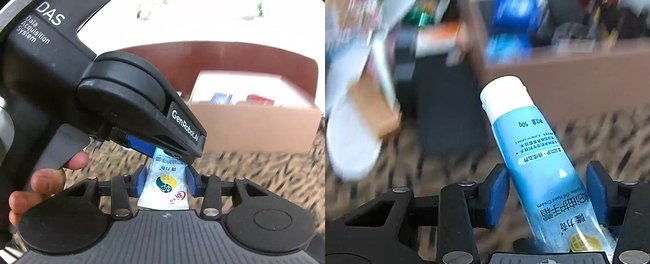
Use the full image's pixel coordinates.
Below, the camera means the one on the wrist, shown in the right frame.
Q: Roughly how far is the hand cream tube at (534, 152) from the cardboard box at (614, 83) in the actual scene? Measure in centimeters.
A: 17.1 cm
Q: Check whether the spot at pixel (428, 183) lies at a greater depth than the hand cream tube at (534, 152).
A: yes
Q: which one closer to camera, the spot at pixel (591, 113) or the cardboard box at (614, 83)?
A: the cardboard box at (614, 83)
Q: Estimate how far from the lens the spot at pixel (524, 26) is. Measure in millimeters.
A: 347 mm
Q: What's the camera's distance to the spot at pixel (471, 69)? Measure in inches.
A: 13.4 in
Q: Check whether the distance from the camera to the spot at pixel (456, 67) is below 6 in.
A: no
